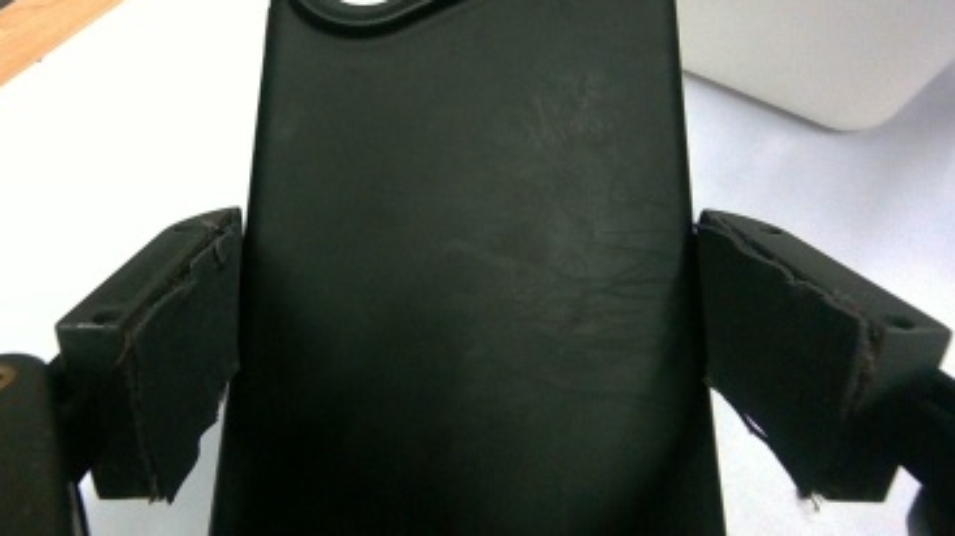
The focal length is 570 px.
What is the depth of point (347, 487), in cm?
8.2
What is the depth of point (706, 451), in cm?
8.3
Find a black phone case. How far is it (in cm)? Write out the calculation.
Location: (469, 396)
Endpoints: (248, 223), (690, 223)
Span in pixels = 690 - 248 = 442 px
Physical span ≈ 7.1 cm
Distance from the camera = focal length · physical span / span in pixels = 570 · 7.1 / 442 = 9.2 cm
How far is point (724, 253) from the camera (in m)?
0.083
